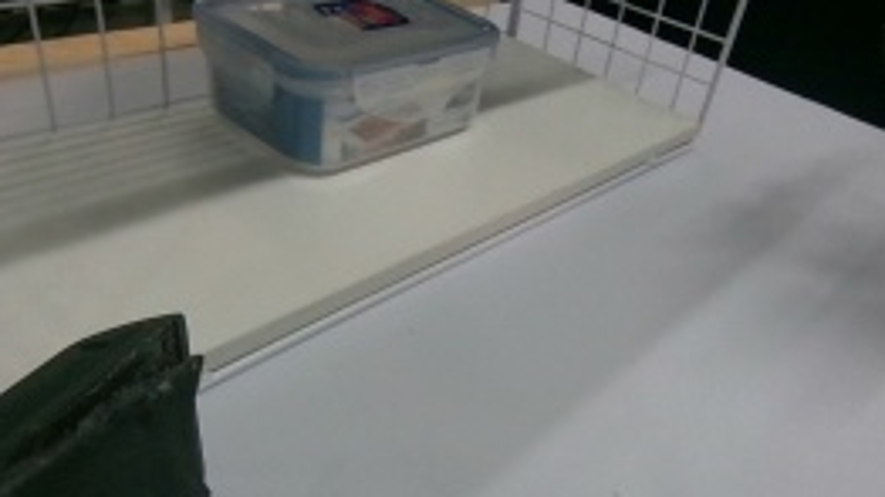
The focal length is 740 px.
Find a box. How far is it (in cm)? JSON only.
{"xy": [346, 69], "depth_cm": 29.0}
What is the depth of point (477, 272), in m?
0.310
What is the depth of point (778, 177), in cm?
44.0
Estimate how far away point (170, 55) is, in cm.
39.4
